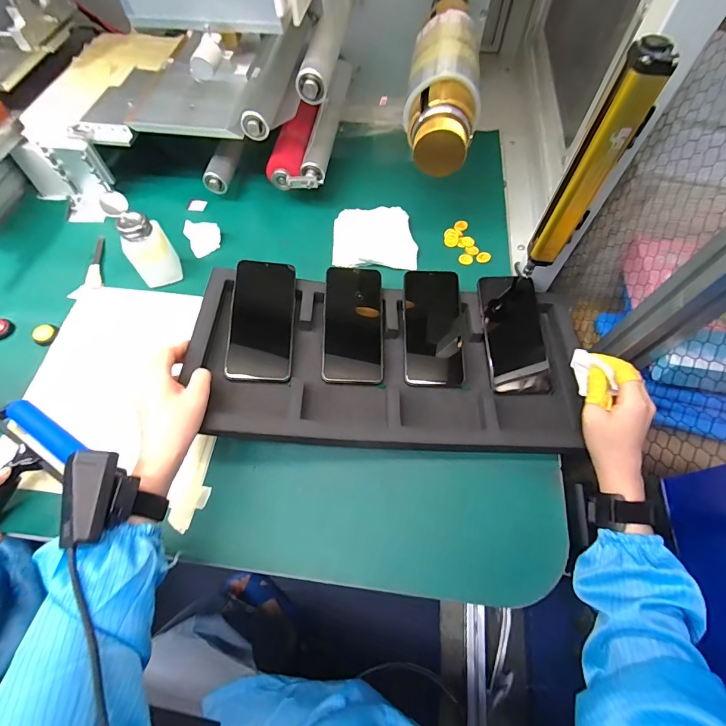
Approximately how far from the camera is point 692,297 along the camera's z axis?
1.145ft

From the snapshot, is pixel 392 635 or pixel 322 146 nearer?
pixel 322 146

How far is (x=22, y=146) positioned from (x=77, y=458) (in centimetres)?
60.9

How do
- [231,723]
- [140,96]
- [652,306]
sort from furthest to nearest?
[140,96], [231,723], [652,306]

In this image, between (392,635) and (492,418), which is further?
(392,635)

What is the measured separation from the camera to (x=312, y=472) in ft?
1.506

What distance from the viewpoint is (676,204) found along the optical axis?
1.415ft

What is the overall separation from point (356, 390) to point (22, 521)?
40.4cm

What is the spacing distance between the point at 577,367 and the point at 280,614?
88.9cm

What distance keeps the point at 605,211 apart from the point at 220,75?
536mm

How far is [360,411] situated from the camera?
0.451m

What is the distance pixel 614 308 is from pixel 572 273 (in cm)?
13.4

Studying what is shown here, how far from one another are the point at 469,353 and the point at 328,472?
0.789 ft

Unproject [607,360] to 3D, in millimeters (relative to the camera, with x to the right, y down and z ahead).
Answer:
(269, -3, 424)

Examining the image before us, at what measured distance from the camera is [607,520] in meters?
0.388

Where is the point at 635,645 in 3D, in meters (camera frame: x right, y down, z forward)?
(0.232, 0.241, 0.329)

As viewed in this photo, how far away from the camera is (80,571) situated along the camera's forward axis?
0.911 ft

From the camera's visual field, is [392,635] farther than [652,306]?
Yes

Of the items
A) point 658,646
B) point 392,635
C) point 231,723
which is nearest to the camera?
point 658,646

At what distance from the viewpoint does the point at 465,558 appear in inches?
16.68

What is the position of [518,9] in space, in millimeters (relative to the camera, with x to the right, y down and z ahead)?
(351, -795, 868)

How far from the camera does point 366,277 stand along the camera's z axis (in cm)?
58.5

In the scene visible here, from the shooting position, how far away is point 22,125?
1.951 ft
